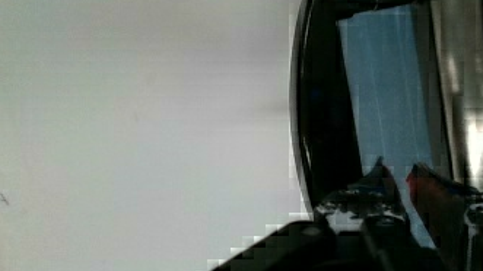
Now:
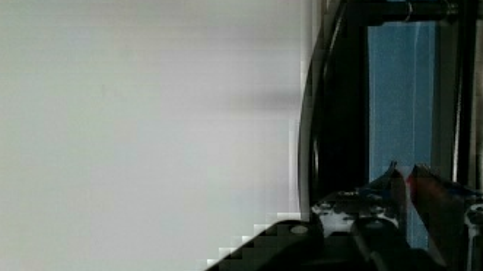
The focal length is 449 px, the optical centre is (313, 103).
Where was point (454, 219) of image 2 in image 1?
on the gripper
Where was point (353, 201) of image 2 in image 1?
on the gripper
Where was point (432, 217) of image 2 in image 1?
on the gripper
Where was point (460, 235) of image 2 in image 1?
on the gripper
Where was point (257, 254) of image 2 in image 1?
on the gripper
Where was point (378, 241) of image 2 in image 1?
on the gripper
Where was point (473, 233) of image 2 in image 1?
on the gripper
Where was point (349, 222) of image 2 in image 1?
on the gripper
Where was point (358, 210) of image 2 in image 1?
on the gripper
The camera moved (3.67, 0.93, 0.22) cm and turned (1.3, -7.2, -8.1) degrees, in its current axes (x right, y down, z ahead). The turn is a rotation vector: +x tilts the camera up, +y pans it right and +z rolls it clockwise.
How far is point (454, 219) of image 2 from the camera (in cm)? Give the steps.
Match in image 1: it moves with the camera, so can't triangulate
Depth ≈ 14.2 cm
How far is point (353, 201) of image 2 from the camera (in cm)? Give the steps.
Match in image 1: it moves with the camera, so can't triangulate
Depth ≈ 13.1 cm
